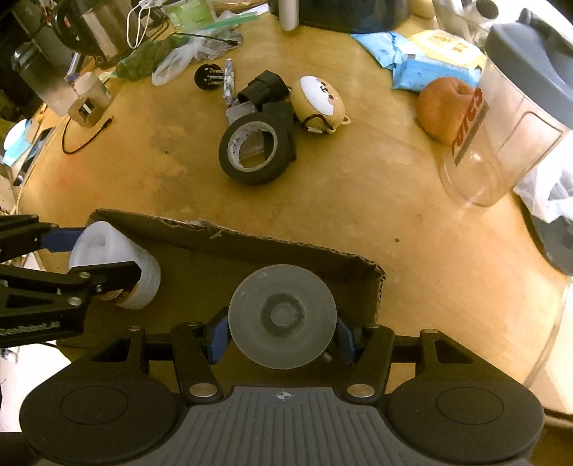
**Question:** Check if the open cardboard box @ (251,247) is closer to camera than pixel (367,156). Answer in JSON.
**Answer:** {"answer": true}

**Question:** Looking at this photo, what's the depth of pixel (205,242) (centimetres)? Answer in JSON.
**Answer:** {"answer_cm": 19.7}

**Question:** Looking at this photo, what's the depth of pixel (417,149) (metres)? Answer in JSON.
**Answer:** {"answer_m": 0.251}

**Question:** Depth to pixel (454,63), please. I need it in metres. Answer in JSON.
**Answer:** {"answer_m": 0.251}

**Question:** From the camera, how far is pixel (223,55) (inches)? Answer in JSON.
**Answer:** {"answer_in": 14.1}

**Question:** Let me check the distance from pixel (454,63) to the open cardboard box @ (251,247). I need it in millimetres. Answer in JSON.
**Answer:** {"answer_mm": 377}

